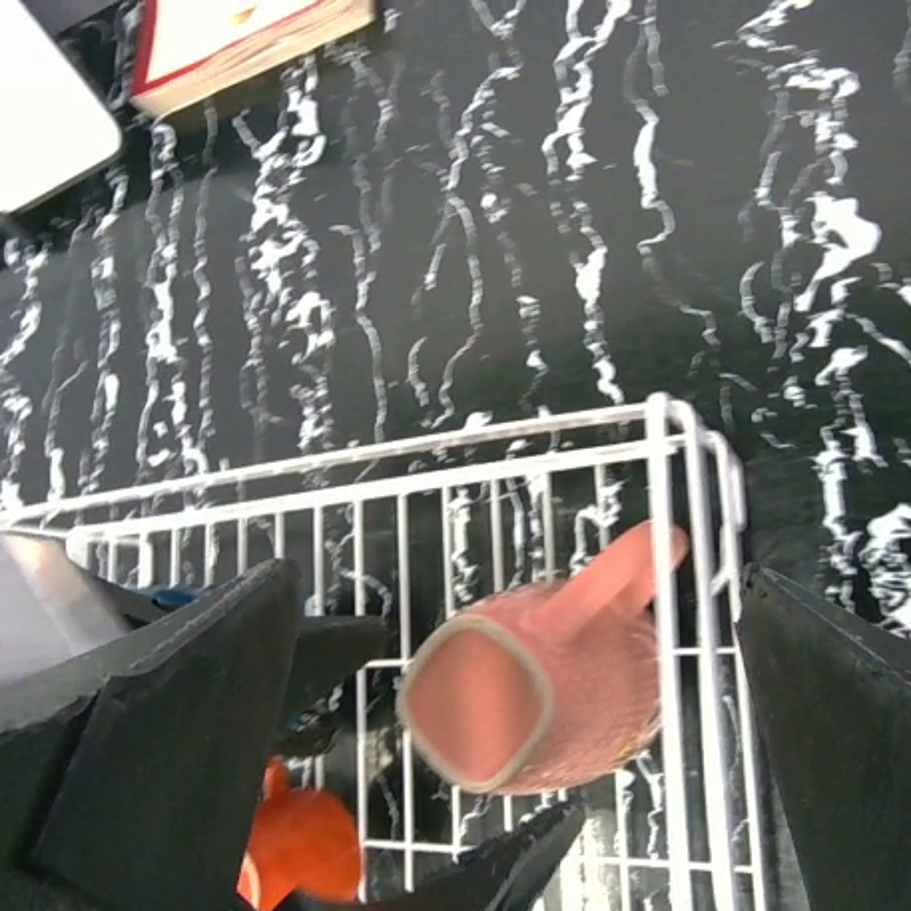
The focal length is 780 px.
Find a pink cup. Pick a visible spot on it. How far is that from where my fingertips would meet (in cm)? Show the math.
Where the fingertips would meet: pixel (511, 589), depth ~ 14.9 cm
Pink cup: pixel (527, 696), depth ~ 23.7 cm
Forward = object depth - fingertip depth = 23.7 - 14.9 = 8.8 cm
Right of the fingertips ~ 0.4 cm
Down from the fingertips ~ 4.4 cm
Distance = sqrt(forward**2 + right**2 + down**2) = sqrt(8.8**2 + 0.4**2 + 4.4**2) = 9.8 cm
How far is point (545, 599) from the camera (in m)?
0.27
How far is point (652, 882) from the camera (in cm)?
35.5
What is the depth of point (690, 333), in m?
0.39
